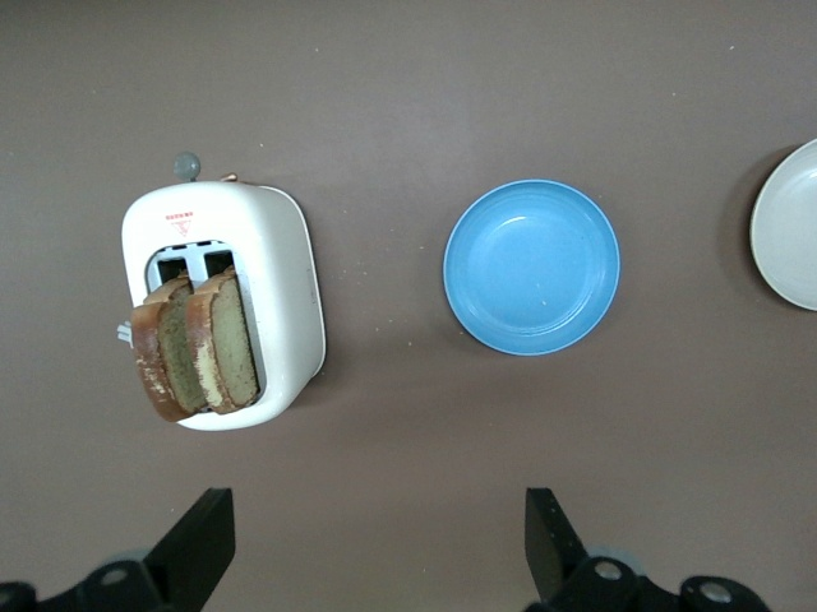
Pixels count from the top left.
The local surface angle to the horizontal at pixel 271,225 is 86°.
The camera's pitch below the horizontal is 81°.
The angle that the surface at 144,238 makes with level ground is 2°.
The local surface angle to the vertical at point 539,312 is 89°.
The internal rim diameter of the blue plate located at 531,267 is 186 mm.
